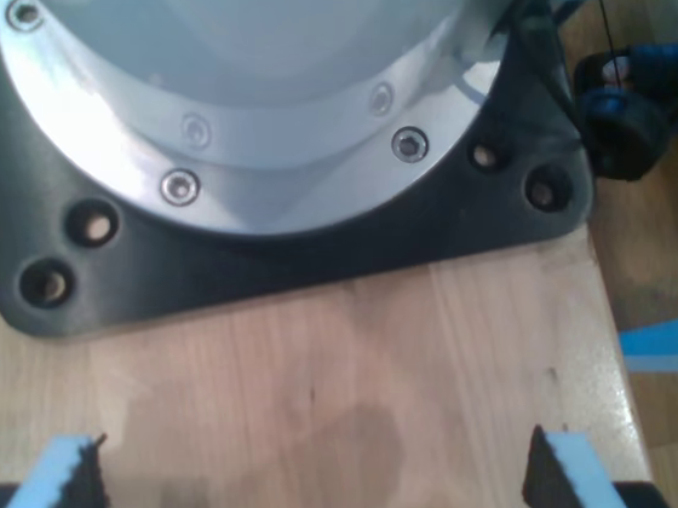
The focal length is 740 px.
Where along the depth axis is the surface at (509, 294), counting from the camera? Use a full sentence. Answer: In this image, the depth of the surface at (509, 294) is roughly 18.8 cm.
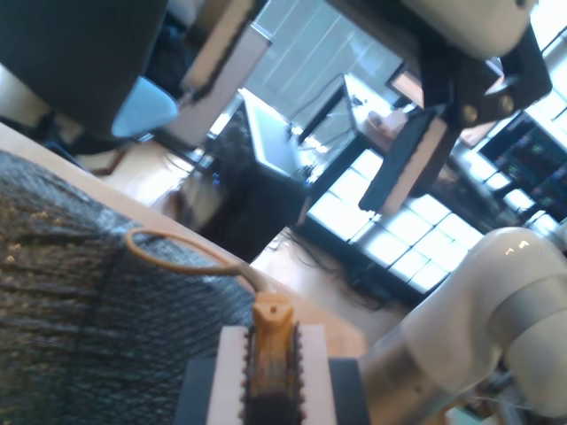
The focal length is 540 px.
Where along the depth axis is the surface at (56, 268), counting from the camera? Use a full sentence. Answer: In this image, the depth of the surface at (56, 268) is roughly 44.8 cm.
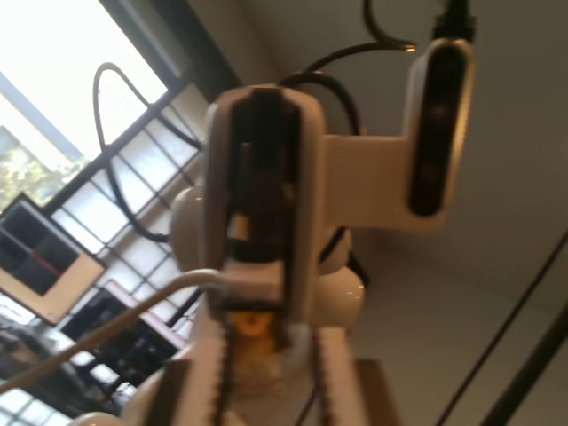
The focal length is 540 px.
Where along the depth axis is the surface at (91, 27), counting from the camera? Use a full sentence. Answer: In this image, the depth of the surface at (91, 27) is roughly 279.1 cm.
